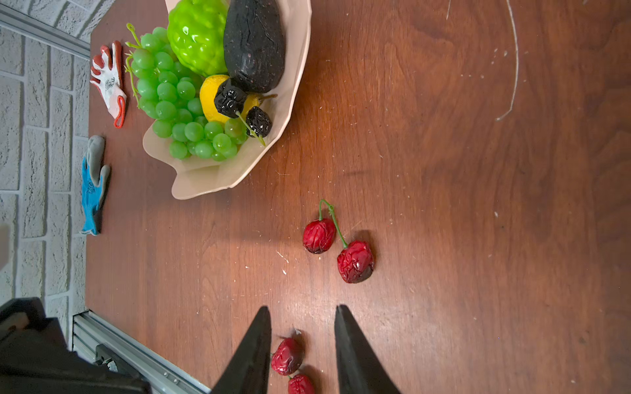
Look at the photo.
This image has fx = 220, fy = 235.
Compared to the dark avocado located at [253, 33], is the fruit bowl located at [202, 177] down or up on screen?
Down.
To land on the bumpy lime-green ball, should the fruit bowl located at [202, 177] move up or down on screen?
Up.
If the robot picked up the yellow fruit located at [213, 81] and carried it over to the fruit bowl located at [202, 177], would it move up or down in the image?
Down.
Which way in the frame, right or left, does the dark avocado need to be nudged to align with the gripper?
Right.
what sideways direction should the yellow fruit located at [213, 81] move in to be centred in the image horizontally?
Right.
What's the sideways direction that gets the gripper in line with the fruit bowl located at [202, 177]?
Left.
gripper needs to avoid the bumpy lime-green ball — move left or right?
Right.
